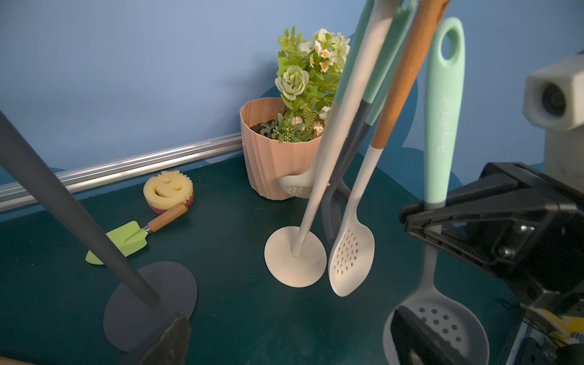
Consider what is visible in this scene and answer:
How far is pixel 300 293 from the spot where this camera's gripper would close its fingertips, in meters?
0.328

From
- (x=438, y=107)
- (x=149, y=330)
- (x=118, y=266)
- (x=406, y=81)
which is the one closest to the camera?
(x=438, y=107)

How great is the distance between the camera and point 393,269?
46.8 cm

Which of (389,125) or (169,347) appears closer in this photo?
(169,347)

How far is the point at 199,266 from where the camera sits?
0.397 metres

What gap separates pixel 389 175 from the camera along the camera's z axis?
0.732 meters

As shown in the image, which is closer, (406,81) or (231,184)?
(406,81)

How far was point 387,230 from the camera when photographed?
0.540 metres

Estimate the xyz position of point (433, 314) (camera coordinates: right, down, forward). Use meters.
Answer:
(0.161, 0.120, 0.225)

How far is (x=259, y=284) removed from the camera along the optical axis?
15.56 inches

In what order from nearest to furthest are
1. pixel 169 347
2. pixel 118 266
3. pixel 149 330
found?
pixel 169 347 → pixel 118 266 → pixel 149 330

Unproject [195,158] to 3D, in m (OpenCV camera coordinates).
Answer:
(-0.239, -0.095, 0.524)

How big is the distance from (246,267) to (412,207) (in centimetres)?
33.0

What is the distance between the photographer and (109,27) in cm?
32.8

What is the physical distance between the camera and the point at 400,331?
85mm

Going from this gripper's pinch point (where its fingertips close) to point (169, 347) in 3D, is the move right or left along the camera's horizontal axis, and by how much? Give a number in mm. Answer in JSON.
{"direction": "left", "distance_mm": 46}

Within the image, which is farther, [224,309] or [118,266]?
[224,309]

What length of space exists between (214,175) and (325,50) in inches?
14.99

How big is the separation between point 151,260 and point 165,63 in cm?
35.8

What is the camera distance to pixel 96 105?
37.4 cm

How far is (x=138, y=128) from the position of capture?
43.7 cm

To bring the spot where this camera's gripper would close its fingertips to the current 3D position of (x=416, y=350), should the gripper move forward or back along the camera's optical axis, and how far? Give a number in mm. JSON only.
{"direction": "back", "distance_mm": 20}

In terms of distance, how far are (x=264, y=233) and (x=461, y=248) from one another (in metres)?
0.366

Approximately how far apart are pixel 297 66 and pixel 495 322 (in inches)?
24.92

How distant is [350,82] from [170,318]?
16.13 inches

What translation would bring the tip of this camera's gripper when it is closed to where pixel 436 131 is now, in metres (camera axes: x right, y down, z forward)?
(0.096, -0.092, 0.038)

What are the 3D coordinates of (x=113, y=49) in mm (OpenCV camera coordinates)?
(-294, -237, 345)
